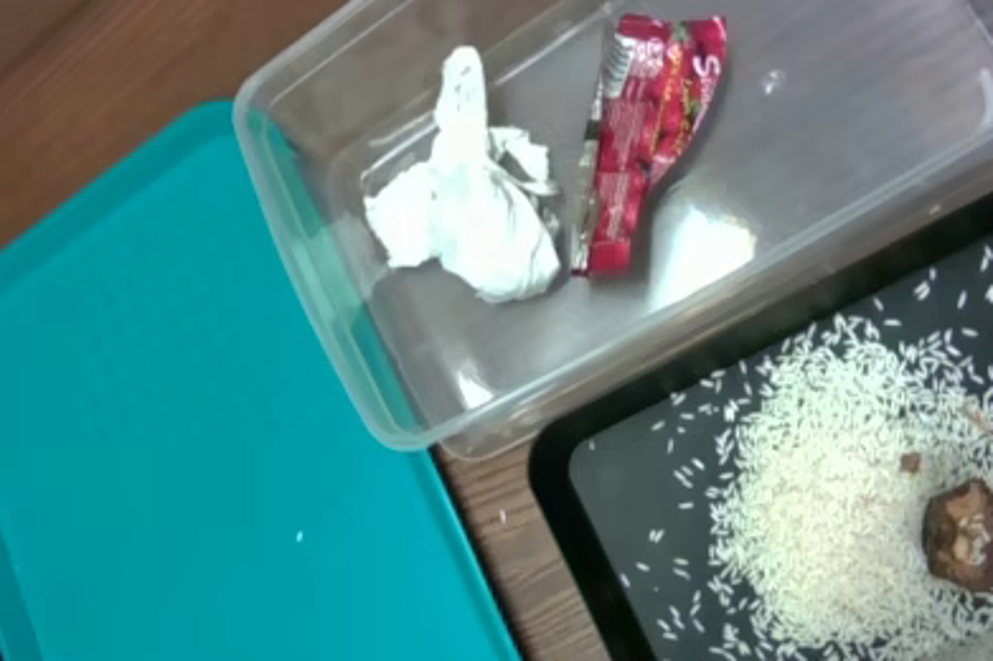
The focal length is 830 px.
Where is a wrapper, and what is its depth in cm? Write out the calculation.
Pixel: (648, 113)
Edges: (591, 133), (685, 153)
Apparent span = √((685 − 591)² + (153 − 133)²) = 96 px
Physical span ≈ 4.4 cm
Distance = focal length × physical span / apparent span = 830 × 4.4 / 96 = 38.0 cm
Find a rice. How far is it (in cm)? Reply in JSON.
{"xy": [816, 509], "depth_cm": 36.7}
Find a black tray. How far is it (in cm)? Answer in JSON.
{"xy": [615, 509], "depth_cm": 39.8}
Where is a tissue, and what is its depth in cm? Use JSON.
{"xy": [463, 189], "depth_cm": 39.0}
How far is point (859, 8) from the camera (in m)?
0.372
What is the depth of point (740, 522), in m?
0.378
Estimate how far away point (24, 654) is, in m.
0.503
